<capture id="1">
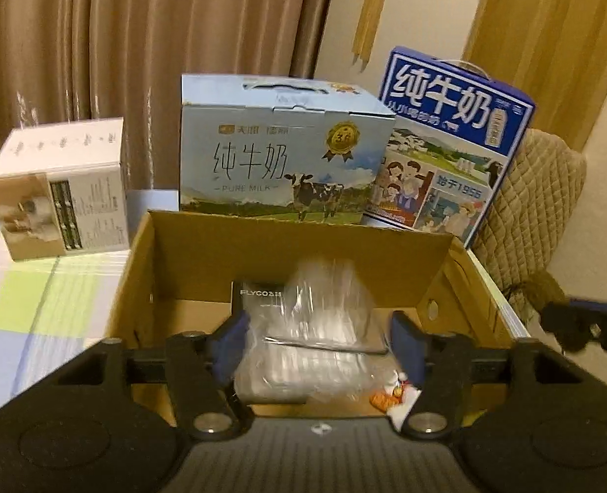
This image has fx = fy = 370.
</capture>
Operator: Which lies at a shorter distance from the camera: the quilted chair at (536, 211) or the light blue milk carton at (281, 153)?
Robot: The light blue milk carton
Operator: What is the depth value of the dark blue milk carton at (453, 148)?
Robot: About 494 millimetres
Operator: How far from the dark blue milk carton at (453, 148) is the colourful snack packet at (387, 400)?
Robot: About 366 millimetres
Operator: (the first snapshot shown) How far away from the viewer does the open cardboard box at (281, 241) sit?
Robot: About 365 millimetres
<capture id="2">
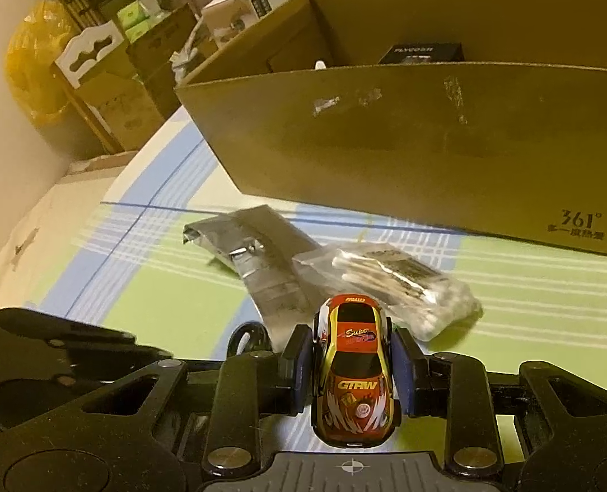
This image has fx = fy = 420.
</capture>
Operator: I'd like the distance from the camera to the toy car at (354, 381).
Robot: About 121 millimetres
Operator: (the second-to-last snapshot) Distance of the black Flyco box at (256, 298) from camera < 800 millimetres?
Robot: Yes
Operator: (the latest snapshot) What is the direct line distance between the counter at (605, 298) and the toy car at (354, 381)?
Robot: About 173 millimetres
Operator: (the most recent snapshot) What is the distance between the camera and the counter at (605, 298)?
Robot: About 193 millimetres
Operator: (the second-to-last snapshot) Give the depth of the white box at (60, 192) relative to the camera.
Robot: About 355 millimetres
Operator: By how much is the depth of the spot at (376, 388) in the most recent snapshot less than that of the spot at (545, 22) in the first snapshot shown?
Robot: 356 millimetres
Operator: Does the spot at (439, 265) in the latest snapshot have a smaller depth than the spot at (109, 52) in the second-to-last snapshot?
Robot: Yes
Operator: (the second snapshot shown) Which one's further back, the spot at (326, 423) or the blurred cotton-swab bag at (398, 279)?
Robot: The blurred cotton-swab bag at (398, 279)
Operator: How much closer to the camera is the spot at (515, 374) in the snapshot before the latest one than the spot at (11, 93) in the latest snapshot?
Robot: 1217 millimetres
